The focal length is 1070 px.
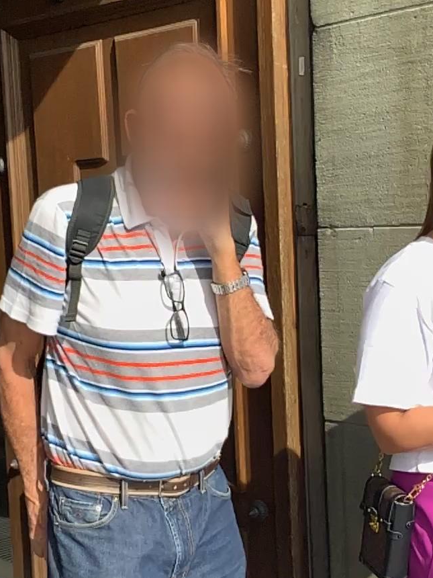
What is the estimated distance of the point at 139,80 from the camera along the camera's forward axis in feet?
10.3

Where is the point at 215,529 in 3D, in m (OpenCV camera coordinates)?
(0.00, 0.48, 2.15)

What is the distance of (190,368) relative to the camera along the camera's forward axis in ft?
6.54

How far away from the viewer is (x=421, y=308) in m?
1.97

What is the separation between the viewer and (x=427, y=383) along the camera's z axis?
1.98m

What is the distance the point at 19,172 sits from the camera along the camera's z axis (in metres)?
3.52

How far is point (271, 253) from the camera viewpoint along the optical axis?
112 inches

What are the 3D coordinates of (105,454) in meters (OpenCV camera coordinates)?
(-0.20, 0.30, 1.95)

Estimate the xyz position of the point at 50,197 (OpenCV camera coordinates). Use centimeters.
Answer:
(-30, -16, 192)

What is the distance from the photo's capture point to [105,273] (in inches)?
75.7

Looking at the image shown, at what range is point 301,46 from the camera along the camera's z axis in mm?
2788

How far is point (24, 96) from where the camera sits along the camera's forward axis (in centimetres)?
352
